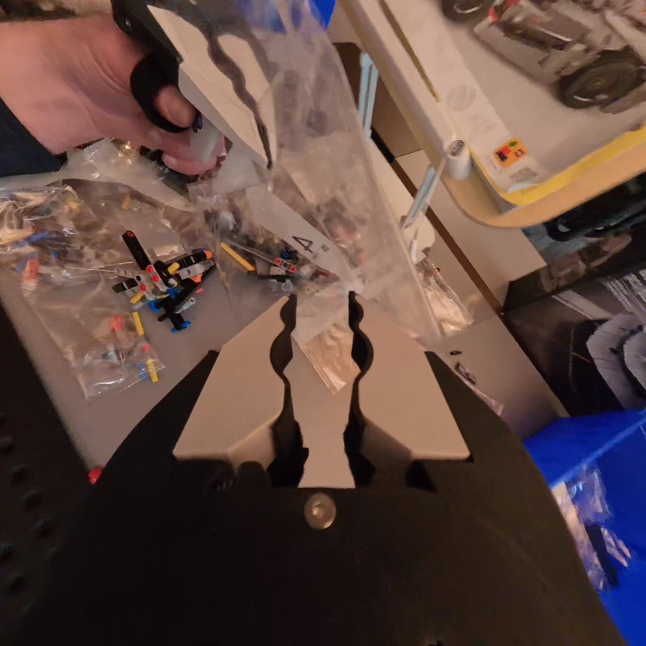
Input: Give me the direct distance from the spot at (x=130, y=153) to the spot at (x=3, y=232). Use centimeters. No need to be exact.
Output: About 14 cm
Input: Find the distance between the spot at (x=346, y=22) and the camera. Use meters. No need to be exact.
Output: About 0.52 m
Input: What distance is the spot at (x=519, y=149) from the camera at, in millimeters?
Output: About 192 mm
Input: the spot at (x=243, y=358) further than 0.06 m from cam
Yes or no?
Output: Yes
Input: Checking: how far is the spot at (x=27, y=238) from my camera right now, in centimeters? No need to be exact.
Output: About 24 cm
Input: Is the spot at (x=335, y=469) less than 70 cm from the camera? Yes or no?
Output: Yes
